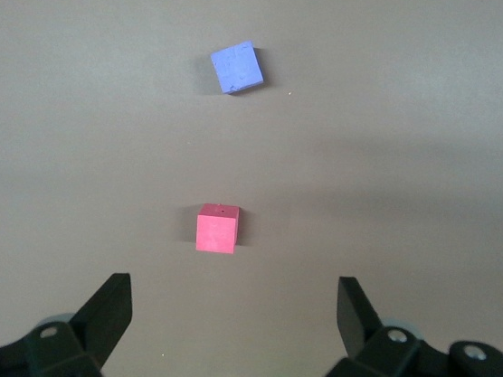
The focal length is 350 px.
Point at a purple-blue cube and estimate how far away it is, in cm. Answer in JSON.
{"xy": [234, 62], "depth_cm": 49.7}
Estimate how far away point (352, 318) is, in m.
0.127
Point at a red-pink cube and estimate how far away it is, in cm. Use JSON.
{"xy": [216, 230], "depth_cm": 54.2}
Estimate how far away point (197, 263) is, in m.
0.617
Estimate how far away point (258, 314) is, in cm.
63.2
